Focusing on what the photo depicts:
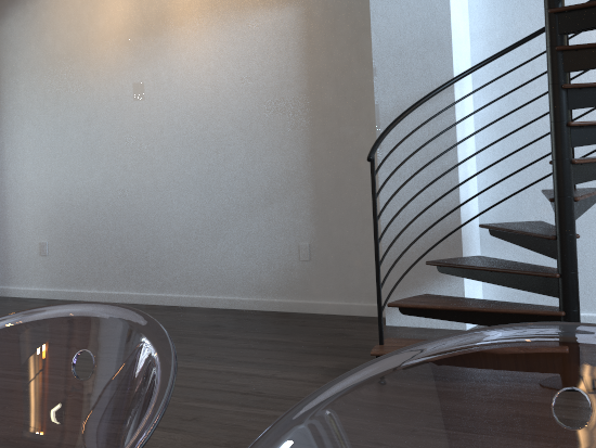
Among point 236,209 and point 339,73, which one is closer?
point 339,73

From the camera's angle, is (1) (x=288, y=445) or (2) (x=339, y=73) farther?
(2) (x=339, y=73)

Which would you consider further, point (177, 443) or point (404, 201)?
point (404, 201)

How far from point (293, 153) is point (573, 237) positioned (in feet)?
9.98

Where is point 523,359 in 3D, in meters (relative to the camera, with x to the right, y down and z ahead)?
(0.23, 0.13, 0.97)

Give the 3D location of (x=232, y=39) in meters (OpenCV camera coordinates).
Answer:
(-0.52, -1.47, 7.61)

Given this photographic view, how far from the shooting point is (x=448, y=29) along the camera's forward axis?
247 inches

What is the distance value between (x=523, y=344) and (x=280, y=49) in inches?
259

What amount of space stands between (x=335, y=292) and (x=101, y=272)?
2.42 metres

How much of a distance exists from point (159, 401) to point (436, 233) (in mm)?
5530

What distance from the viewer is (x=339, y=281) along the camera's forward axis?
23.8ft

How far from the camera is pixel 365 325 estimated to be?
6.75 meters

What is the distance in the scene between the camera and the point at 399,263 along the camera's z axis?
21.7 ft

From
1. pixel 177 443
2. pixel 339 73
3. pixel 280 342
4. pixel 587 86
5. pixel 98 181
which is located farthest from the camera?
pixel 98 181

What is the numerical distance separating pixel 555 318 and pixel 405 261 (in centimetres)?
187

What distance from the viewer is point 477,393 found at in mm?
981

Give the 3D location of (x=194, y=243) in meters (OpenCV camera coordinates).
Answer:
(-0.86, 0.16, 7.99)

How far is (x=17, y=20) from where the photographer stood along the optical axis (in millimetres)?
8940

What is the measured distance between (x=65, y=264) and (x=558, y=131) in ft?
17.8

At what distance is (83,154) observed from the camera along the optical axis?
28.2 ft

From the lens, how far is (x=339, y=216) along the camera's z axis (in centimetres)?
720

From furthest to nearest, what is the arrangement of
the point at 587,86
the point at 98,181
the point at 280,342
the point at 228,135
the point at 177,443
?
1. the point at 98,181
2. the point at 228,135
3. the point at 280,342
4. the point at 587,86
5. the point at 177,443

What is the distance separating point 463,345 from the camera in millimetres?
993
